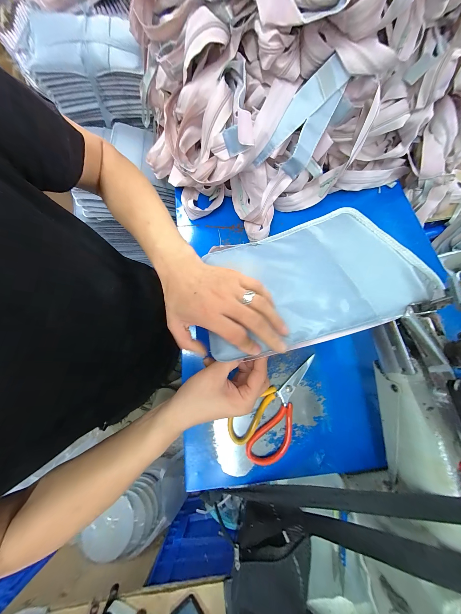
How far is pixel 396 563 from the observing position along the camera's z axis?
0.201 m

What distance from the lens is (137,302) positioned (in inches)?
12.06

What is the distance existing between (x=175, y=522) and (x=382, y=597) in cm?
81.8

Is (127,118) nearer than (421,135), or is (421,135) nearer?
(421,135)

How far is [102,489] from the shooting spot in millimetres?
225

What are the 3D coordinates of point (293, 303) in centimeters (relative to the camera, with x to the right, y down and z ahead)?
(8.6, -0.4, 26.6)

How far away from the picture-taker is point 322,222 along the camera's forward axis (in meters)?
0.351

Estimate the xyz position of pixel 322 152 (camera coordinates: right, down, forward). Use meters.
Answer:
(0.180, -0.303, 0.380)

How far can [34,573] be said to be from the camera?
2.137 ft

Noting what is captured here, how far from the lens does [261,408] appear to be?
1.092 ft

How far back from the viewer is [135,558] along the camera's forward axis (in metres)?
0.654

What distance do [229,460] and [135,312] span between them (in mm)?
282

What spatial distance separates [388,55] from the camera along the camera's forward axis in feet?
0.931

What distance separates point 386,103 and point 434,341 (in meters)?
0.443

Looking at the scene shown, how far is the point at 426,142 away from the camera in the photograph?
437 mm

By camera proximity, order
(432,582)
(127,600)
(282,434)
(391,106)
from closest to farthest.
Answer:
(432,582) < (282,434) < (391,106) < (127,600)

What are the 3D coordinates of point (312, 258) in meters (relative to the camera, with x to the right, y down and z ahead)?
(0.126, -0.074, 0.297)

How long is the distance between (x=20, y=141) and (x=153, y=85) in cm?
37.7

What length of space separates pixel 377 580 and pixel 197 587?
50.7 cm

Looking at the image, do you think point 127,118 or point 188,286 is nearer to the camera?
point 188,286

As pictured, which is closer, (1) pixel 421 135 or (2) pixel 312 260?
(2) pixel 312 260

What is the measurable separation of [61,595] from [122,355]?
0.866 metres

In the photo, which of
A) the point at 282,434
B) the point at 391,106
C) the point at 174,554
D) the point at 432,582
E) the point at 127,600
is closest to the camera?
the point at 432,582
